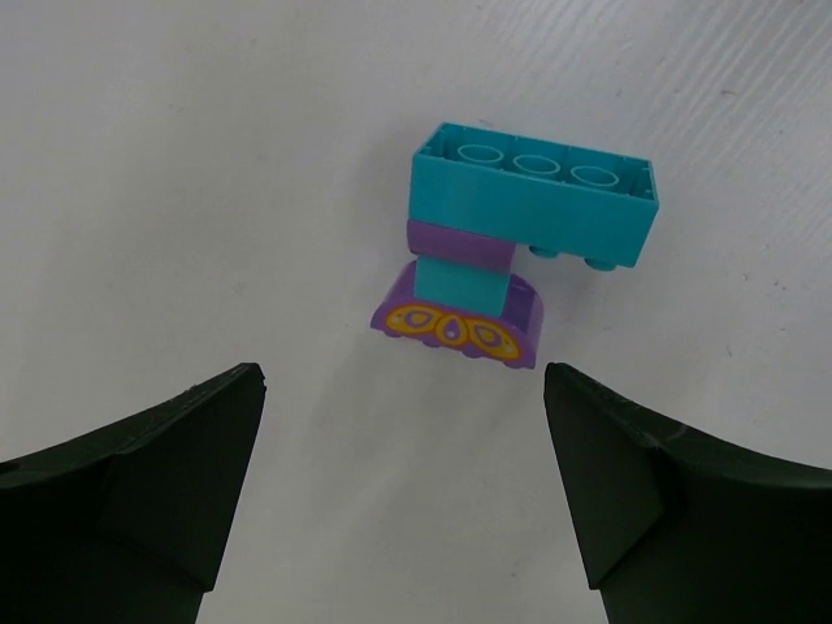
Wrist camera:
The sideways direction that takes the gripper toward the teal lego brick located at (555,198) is right.
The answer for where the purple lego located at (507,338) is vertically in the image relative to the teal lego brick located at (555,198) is down.
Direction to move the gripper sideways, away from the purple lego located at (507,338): left.
